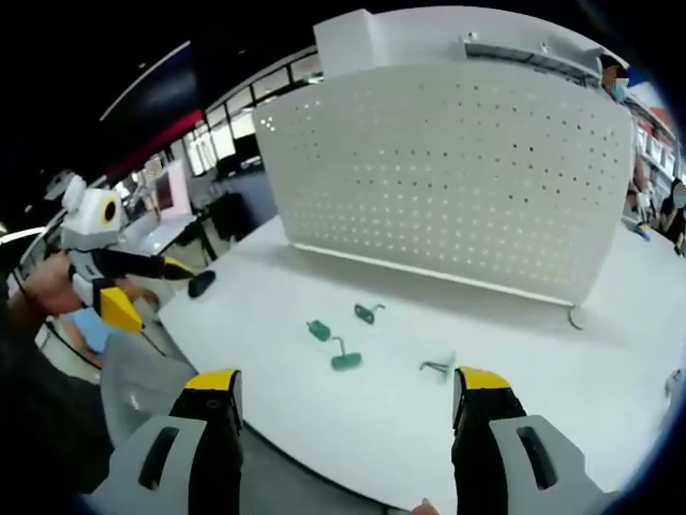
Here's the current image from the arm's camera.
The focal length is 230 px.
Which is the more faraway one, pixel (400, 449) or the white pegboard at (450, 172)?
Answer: the white pegboard at (450, 172)
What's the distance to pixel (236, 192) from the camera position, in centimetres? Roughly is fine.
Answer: 246 centimetres
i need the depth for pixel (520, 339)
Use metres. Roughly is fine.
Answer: 0.26 metres
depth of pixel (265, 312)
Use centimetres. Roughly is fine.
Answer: 42 centimetres
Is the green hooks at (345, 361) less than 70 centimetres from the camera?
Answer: yes
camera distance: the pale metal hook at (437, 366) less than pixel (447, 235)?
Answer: yes
